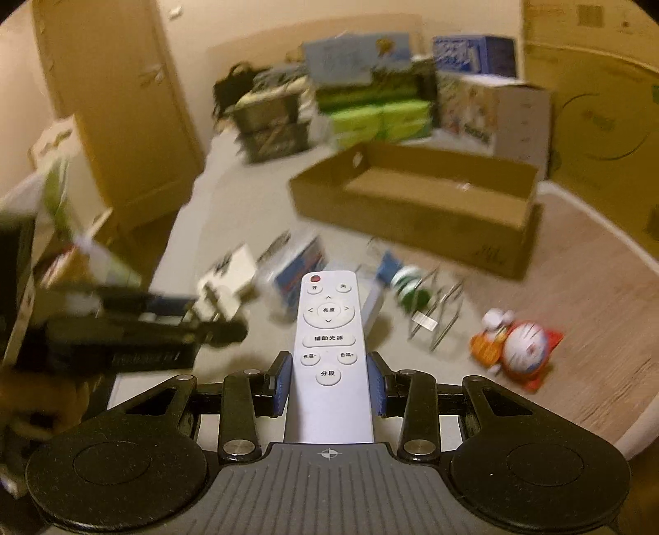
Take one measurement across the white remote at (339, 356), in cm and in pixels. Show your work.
Physical span ≈ 3.0 cm
Opposite edges: (293, 357), (365, 356)
Span in the image = √((365 - 293)² + (357 - 356)²) = 72 px
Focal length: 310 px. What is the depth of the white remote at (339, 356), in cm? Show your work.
Depth = focal length × physical span / span in the image = 310 × 3.0 / 72 = 12.9 cm
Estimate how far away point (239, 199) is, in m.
0.599
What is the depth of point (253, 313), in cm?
33.7
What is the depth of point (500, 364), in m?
0.224
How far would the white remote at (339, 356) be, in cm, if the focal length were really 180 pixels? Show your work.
Depth = focal length × physical span / span in the image = 180 × 3.0 / 72 = 7.5 cm
